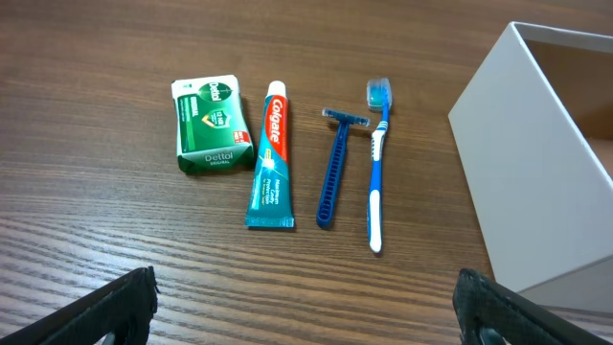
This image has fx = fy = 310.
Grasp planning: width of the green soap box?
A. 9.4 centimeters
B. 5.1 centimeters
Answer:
B
